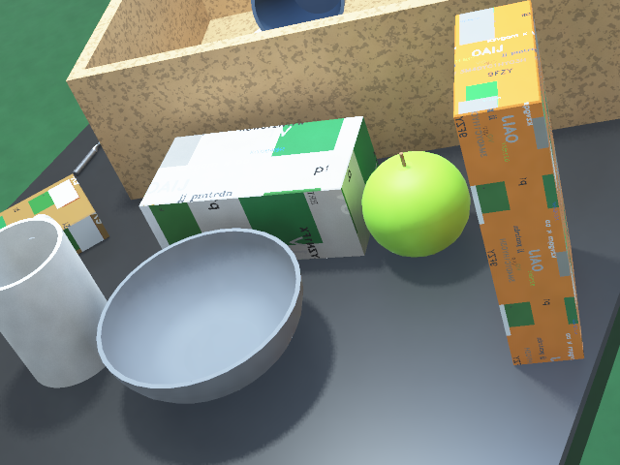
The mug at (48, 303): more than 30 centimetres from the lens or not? Yes
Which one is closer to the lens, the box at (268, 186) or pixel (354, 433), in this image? Pixel (354, 433)
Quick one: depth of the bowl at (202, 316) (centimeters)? Approximately 63.8 centimetres
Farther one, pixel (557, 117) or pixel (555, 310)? Pixel (557, 117)
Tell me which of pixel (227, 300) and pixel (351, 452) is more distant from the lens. Pixel (227, 300)
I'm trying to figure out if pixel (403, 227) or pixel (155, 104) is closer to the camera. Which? Pixel (403, 227)
